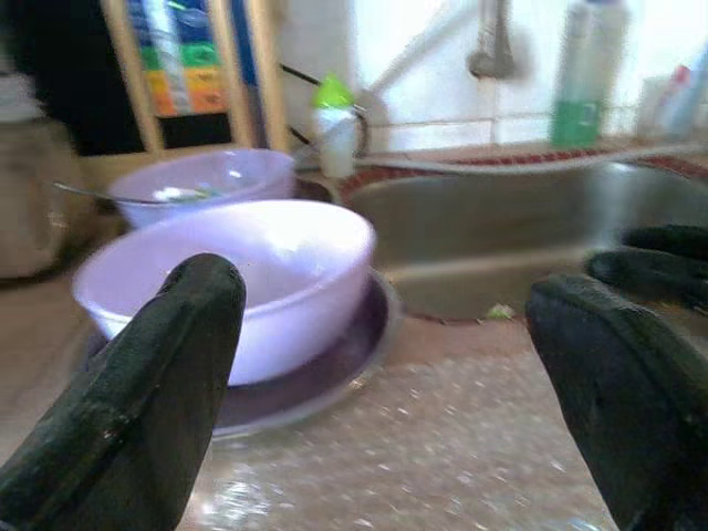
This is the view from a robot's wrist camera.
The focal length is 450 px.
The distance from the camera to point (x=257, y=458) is 19 cm.
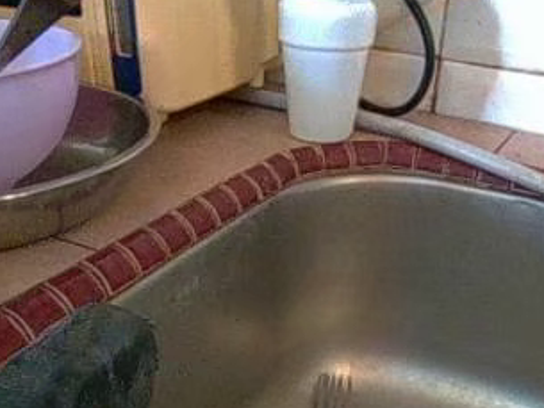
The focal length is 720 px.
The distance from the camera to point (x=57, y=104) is 31 cm.
